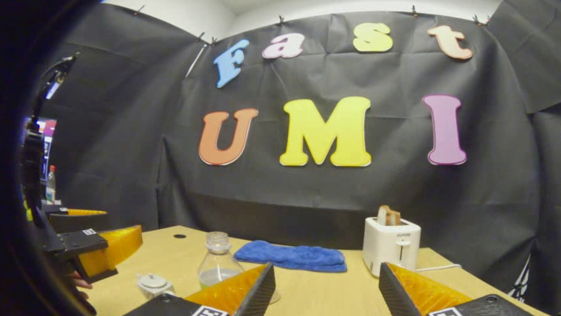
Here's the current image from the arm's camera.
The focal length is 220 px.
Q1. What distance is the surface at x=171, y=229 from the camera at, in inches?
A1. 34.9 inches.

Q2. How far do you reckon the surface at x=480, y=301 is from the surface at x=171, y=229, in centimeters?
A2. 111.0 centimeters.

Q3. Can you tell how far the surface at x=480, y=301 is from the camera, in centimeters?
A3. 3.7 centimeters.

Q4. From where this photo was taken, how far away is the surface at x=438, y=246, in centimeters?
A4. 52.7 centimeters.

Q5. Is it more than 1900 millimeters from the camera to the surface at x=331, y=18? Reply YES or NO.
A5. NO.

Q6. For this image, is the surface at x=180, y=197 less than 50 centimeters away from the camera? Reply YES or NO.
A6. NO.

